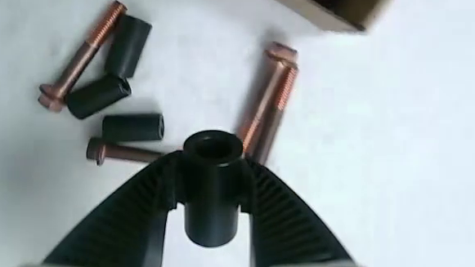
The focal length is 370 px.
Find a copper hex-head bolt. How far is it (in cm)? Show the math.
Pixel: (54, 93)
Edge pixels: (45, 106), (113, 1)
Apparent span = sqrt((113 - 45)^2 + (106 - 1)^2) = 125 px
Actual span: about 7.0 cm
Depth = focal length * actual span / apparent span = 370 * 7.0 / 125 = 20.7 cm
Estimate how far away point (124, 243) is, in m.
0.088
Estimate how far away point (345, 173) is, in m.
0.233
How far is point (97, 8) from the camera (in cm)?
20.9
